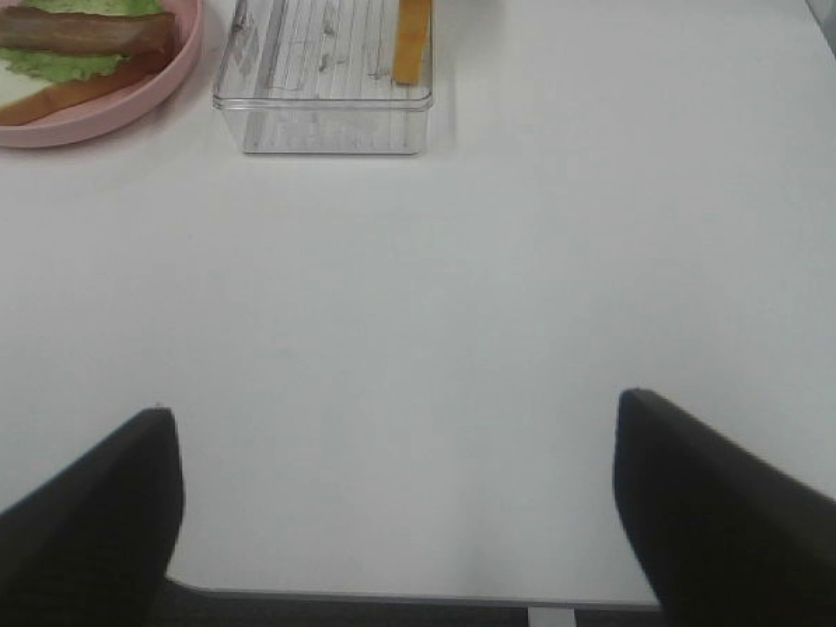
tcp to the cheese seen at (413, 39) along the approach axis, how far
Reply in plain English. The axial distance from the jaws to the cheese seen at (413, 39) is 370 mm.
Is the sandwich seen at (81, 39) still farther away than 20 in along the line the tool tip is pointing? no
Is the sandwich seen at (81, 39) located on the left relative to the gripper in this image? yes
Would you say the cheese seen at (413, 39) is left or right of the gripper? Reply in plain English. Relative to my fingers, the cheese seen at (413, 39) is on my right.
